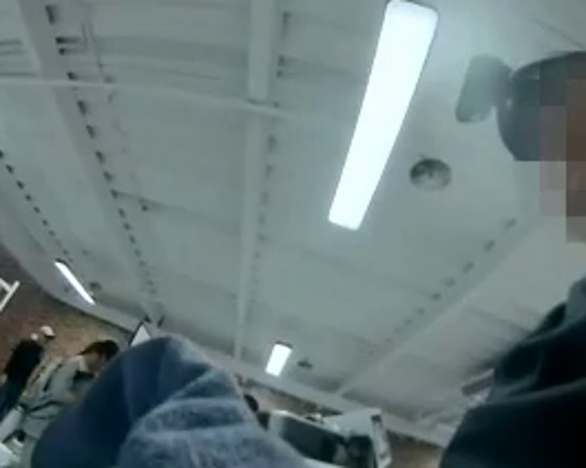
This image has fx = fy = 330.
[request] Next: the spot at 317,102 or the spot at 231,160, which is closer to the camera?
[reply] spot at 317,102
[request] What's the camera depth reading for the spot at 189,56? [centimetres]
[reply] 170
[request] Which of the spot at 105,175 and the spot at 494,131 is at the front, depth-wise?
[reply] spot at 494,131
[request] Depth of the spot at 326,303 from the viewer? [centimetres]
[reply] 316
[request] Distance from camera to the spot at 169,213: does it exceed 600 cm? (Y/N)
[reply] N
[request] How far from the spot at 326,303 is the spot at 105,175? [centimetres]
[reply] 232
